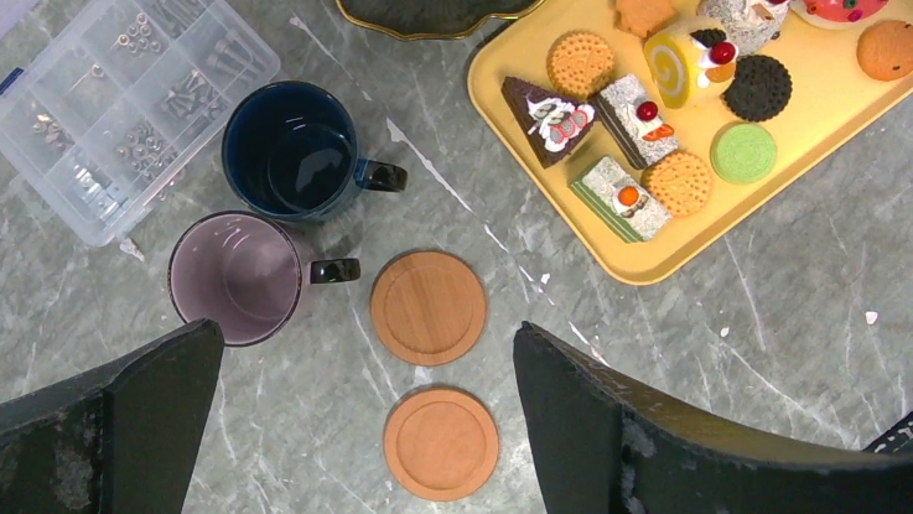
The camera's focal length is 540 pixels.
For a 6 centimetres opening, is the green macaron seen at (743, 146) narrow enough? Answer yes or no.
=> yes
i need the depth for the yellow tray seen at (841, 99)
[cm]
=> 39.7 centimetres
